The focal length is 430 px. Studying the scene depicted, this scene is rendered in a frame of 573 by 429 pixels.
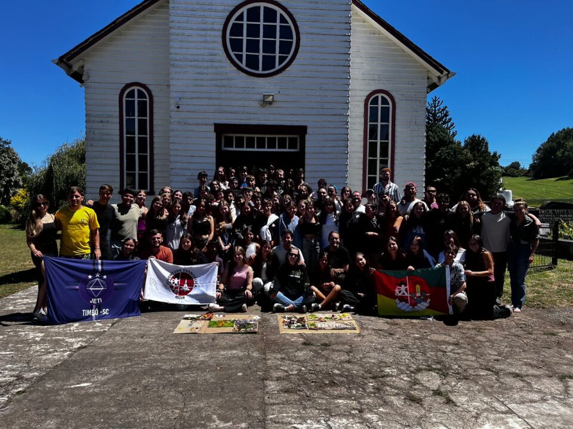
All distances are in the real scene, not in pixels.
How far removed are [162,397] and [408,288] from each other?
4.21 m

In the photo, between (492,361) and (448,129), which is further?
(448,129)

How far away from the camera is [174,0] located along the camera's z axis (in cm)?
1108

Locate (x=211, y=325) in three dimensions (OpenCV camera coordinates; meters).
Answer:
(-1.07, 1.58, 6.21)

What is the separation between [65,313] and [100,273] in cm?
73

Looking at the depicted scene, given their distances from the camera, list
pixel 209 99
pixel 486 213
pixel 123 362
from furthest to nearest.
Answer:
1. pixel 209 99
2. pixel 486 213
3. pixel 123 362

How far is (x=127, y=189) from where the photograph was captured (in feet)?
25.1

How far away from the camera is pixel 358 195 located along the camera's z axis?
8297mm

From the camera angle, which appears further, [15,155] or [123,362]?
[15,155]

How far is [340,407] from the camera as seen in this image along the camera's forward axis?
13.0 feet

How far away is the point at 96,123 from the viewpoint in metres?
12.0

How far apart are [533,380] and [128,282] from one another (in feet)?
18.4

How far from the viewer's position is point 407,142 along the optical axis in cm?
1271

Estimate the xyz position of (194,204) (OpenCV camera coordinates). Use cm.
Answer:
(-176, -19, 834)

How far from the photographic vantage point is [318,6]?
1154 centimetres

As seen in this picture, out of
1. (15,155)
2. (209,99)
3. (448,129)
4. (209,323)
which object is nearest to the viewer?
(209,323)

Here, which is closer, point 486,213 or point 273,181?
point 486,213

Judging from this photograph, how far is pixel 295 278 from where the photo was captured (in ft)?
23.1

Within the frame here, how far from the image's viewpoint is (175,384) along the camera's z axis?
436 cm

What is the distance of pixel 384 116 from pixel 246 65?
4.19m

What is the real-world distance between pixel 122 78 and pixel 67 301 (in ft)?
24.9

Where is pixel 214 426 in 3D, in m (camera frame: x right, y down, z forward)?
(-0.59, 1.75, 3.58)

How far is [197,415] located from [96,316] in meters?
3.48
